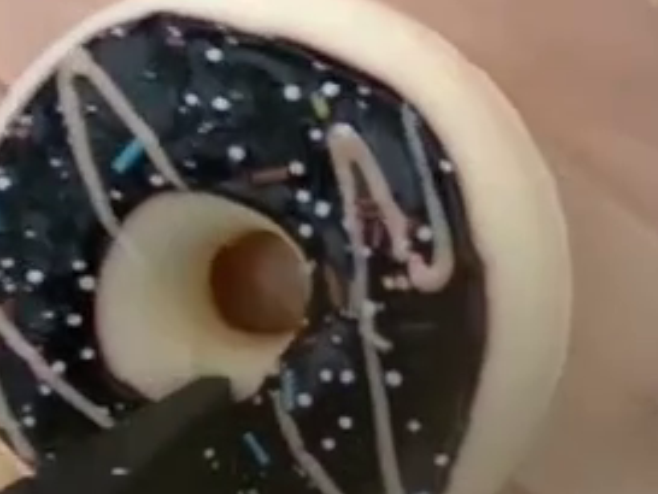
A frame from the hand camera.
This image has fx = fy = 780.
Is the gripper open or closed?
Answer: It's not possible to tell, because only one dark shape that may be a gripper finger is in view.
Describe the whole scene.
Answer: A ring donut with dark chocolate-coloured icing fills most of the view, decorated with pale zigzag lines, small white dots and a few coloured sprinkles. A dark, blurry shape reaches in from the bottom edge over part of the donut. The background is a plain pinkish-brown surface.
What is the direct line distance between point (367,432) and the chocolate-frosted donut located at (266,273)? Reply in plain English.
Answer: Point (367,432) and the chocolate-frosted donut located at (266,273) are 3.4cm apart.
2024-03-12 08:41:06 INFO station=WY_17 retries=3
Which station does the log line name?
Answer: WY_17
Say the depth of the chocolate-frosted donut located at (266,273). Reply in plain English.
Answer: From the viewpoint of this photo, the chocolate-frosted donut located at (266,273) is 11.6cm away.
Tell me the distance from the viewpoint to point (30,384). Reply in plain English.
Answer: In this image, the depth of point (30,384) is roughly 10.3cm.
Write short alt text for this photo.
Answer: Close-up of a chocolate-iced donut with sprinkles
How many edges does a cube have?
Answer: 12 edges
